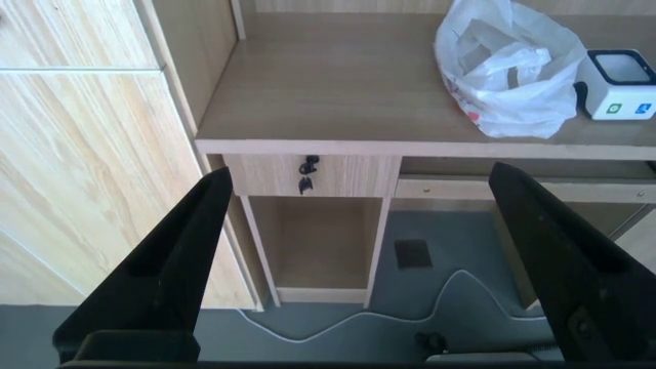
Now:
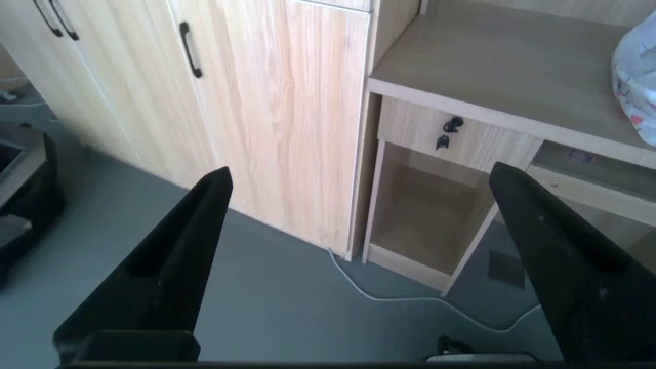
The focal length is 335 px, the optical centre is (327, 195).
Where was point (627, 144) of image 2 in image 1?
[473, 142]
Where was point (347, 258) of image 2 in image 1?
[260, 309]
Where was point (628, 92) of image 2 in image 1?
[458, 90]
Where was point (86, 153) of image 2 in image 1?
out of view
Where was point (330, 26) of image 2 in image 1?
[117, 93]
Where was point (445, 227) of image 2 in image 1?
[345, 239]
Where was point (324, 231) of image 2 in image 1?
[222, 296]
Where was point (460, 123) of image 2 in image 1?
[316, 160]
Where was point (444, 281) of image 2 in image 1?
[362, 294]
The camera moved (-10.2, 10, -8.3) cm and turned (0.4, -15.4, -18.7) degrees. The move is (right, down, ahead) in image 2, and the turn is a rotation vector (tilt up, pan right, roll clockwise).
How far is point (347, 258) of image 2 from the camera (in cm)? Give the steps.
Same point in image 1: (260, 309)
Lens distortion: small
With the camera's turn undone = (260, 309) rotated by (-0.4, 15.4, 18.7) degrees = (317, 296)
Parallax in y = 296 - 258 = 38 px
Pixels from centre = 296 - 195 = 101 px
Depth = (focal length × move down - pixels from centre × move ahead) / parallax = (335 × 10 - 101 × (-8.3)) / 38 = (3350 - (-838.3)) / 38 = 4188.3 / 38 = 110.2 cm
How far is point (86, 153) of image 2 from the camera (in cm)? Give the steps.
Same point in image 1: out of view, so can't triangulate
Depth by eye ≈ 139.8 cm
